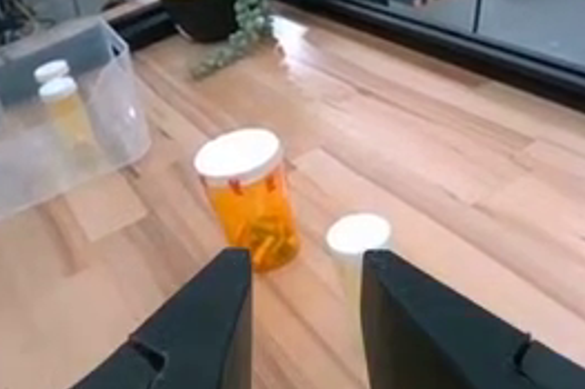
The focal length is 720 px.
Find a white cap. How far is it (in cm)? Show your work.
Location: (239, 156)
Endpoints: (196, 156), (281, 156)
Size in the image = 281 - 196 = 85 px
Real size ≈ 4.7 cm
Depth = focal length * real size / size in the image = 720 * 4.7 / 85 = 39.8 cm
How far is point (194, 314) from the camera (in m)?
0.08
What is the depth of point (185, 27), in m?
0.72
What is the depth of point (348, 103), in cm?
54.3
